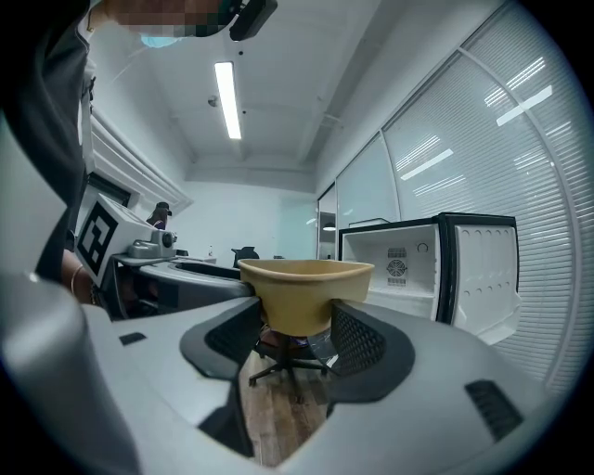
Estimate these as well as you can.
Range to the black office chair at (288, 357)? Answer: Roughly 0.71 m
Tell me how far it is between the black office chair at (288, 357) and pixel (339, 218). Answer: Roughly 1.82 m
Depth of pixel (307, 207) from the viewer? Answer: Roughly 3.05 m
